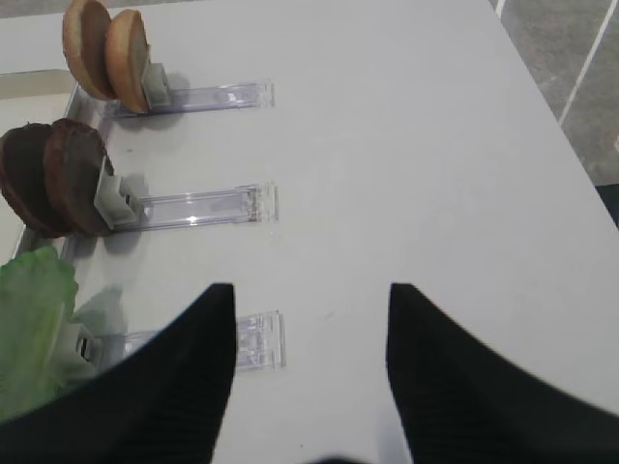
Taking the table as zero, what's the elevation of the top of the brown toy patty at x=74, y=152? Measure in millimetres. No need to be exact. Roughly 94 mm.
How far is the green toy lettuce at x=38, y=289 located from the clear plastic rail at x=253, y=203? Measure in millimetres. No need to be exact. Roughly 178 mm.
